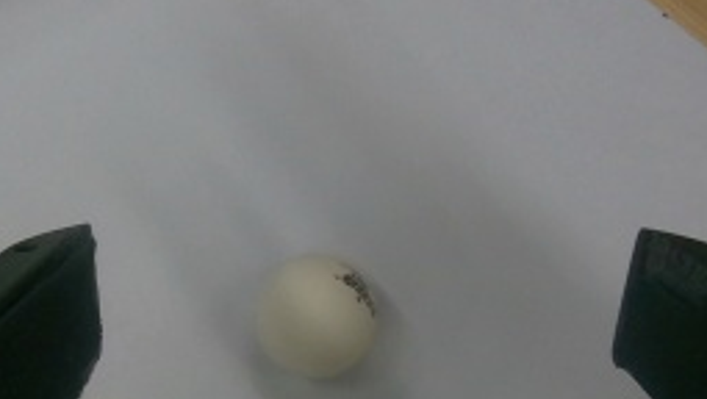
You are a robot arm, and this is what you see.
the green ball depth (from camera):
Not in this picture
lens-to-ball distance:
18.2 cm
